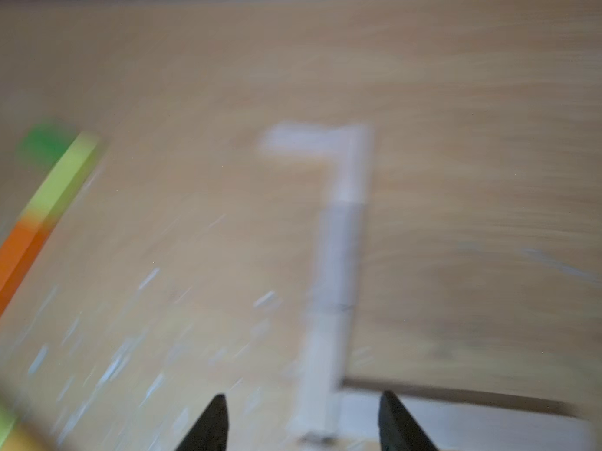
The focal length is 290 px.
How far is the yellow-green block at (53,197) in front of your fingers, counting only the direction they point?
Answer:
24.4 cm
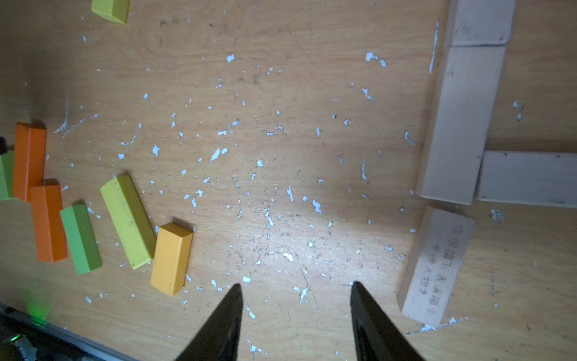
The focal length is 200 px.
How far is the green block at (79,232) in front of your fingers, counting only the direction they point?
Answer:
11.7 cm
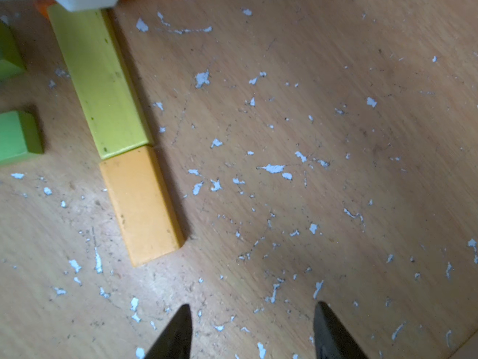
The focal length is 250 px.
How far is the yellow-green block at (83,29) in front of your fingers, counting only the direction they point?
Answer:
10.1 cm
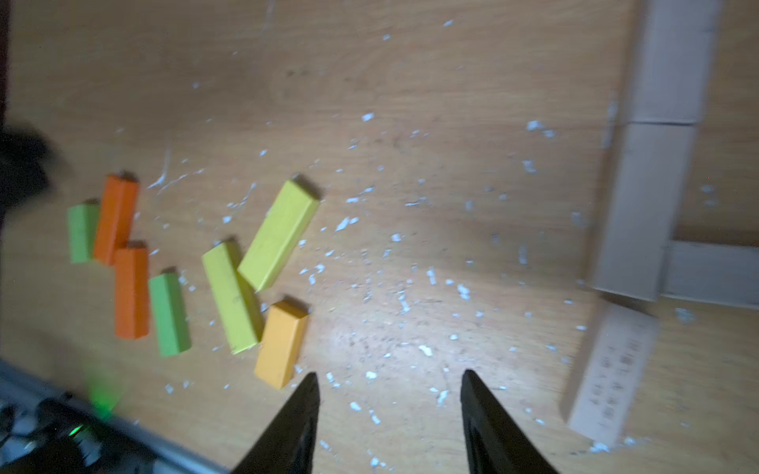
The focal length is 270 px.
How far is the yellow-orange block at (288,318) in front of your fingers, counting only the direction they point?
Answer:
10.1 cm
